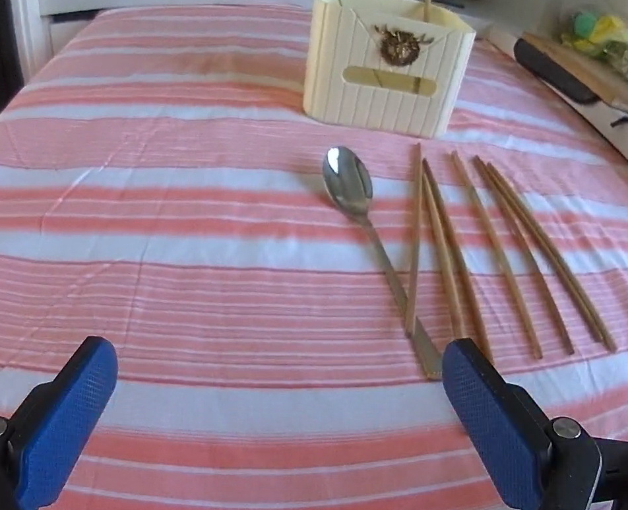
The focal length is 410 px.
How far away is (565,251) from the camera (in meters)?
0.321

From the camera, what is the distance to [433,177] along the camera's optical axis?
0.355 m

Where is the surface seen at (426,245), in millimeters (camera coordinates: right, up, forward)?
(84, 7, 295)

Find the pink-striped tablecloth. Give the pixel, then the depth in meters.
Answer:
(148, 252), 0.249 meters

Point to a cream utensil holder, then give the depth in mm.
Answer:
(386, 67), 355 mm

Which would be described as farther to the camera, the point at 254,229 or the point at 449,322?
the point at 254,229

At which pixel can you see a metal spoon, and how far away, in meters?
(350, 190), 0.306 meters

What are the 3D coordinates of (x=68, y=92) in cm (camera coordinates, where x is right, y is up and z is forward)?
(-28.0, 18.4, 37.8)

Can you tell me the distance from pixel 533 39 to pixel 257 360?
84.6 cm

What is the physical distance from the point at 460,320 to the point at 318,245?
0.108 metres

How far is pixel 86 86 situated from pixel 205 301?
13.41 inches

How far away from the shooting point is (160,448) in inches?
6.56

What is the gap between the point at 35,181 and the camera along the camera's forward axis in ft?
0.914

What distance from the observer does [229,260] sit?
0.257 metres

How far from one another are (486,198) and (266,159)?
8.06 inches

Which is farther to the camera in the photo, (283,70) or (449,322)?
(283,70)

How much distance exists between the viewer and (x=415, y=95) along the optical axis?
377mm

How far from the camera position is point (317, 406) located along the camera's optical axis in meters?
0.198

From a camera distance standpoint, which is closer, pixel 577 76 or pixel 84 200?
pixel 84 200

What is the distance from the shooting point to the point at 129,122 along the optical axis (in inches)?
13.90
